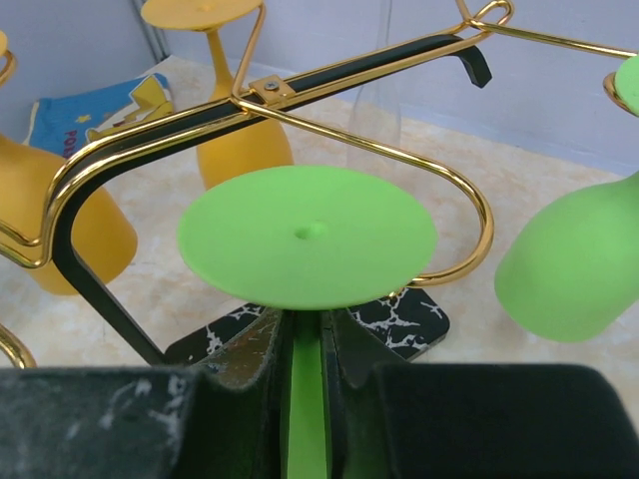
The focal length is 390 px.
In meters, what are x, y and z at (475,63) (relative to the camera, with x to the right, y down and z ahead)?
(0.098, -0.112, 0.242)

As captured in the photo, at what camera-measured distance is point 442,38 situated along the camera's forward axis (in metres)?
0.223

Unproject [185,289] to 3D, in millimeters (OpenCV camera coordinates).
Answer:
(-156, 55, 454)

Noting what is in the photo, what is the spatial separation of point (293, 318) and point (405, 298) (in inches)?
11.93

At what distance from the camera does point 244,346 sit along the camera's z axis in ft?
0.295

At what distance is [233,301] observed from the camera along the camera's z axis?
43.9 centimetres

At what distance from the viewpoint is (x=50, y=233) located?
0.169m

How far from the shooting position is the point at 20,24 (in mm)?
651

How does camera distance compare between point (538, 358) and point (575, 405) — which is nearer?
point (575, 405)

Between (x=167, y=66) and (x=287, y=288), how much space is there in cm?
86.7

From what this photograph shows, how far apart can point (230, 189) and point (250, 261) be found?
35 millimetres

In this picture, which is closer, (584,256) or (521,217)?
(584,256)

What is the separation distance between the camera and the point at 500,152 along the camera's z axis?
0.567 meters

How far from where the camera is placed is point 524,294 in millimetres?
265

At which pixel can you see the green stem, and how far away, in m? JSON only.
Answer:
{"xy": [305, 399], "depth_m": 0.119}

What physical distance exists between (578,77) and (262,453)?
1.977ft

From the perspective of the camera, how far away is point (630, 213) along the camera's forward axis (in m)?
0.212

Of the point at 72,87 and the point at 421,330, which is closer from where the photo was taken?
the point at 421,330
